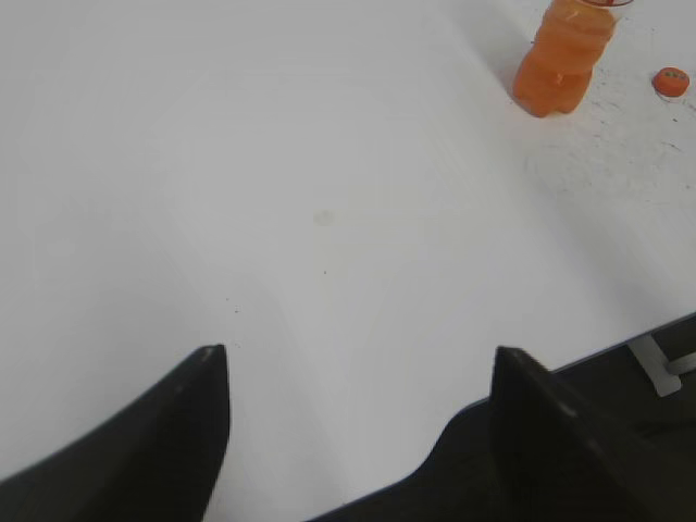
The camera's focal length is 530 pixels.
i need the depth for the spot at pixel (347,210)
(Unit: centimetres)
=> 40.6 cm
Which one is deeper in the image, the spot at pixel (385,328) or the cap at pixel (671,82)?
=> the cap at pixel (671,82)
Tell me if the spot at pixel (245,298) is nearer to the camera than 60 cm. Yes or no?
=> yes
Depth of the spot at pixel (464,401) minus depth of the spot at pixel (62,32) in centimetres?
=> -15.6 cm
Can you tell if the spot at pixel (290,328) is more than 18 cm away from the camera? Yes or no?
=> yes
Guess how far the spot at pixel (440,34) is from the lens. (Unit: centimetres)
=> 52.3 cm
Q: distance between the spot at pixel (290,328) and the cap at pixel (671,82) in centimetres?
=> 41.8 cm
